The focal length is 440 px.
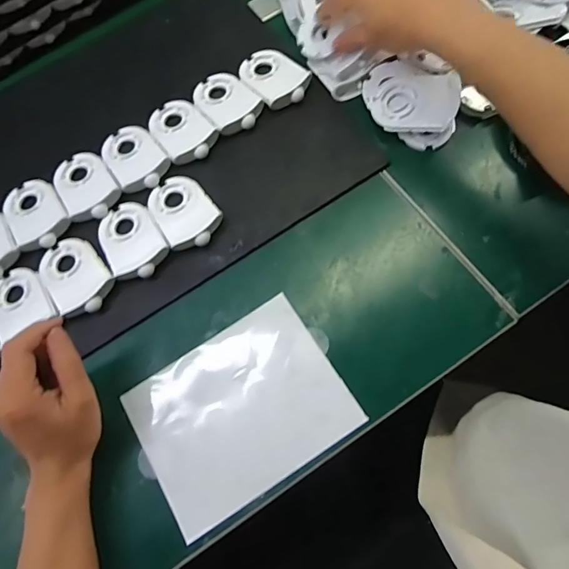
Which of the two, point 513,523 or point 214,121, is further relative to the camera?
point 214,121

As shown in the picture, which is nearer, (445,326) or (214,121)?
(445,326)

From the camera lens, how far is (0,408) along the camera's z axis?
1.000 feet

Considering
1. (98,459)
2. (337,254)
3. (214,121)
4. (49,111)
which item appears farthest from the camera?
(49,111)

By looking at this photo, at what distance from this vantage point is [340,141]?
455mm

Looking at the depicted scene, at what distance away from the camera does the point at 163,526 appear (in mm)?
351

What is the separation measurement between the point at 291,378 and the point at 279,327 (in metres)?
0.05

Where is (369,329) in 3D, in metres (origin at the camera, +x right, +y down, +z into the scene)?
(0.076, 0.040, 0.389)

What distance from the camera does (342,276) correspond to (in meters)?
0.41

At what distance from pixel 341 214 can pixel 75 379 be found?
10.81 inches

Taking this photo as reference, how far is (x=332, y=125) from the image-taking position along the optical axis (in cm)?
46.2

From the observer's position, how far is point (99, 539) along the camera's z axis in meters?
0.34

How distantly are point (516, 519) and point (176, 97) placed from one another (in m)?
0.50

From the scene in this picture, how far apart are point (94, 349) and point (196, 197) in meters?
0.18

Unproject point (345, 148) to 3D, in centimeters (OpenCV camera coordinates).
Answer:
(6.3, -14.1, 45.3)

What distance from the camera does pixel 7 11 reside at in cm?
50.4

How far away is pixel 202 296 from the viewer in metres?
0.41

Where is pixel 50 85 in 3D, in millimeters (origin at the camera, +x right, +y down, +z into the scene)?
(-293, -249, 547)

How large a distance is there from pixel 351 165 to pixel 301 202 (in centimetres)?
6.6

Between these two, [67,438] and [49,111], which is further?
[49,111]

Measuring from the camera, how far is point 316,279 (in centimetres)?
40.8

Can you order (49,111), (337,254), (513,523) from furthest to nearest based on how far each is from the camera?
(49,111) → (337,254) → (513,523)

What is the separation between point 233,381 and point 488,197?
1.003ft
